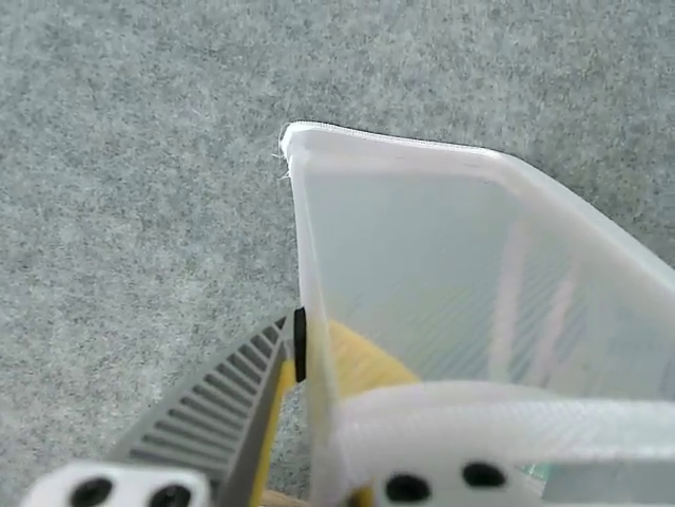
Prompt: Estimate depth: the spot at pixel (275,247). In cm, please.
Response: 26.7 centimeters.

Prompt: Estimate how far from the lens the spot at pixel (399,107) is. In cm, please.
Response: 26.4 centimeters.

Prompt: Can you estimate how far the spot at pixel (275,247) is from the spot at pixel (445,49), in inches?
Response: 5.6 inches.

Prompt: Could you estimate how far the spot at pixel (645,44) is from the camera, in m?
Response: 0.272 meters.

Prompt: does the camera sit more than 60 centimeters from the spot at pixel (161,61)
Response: No.

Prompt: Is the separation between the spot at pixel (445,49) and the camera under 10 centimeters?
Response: No.

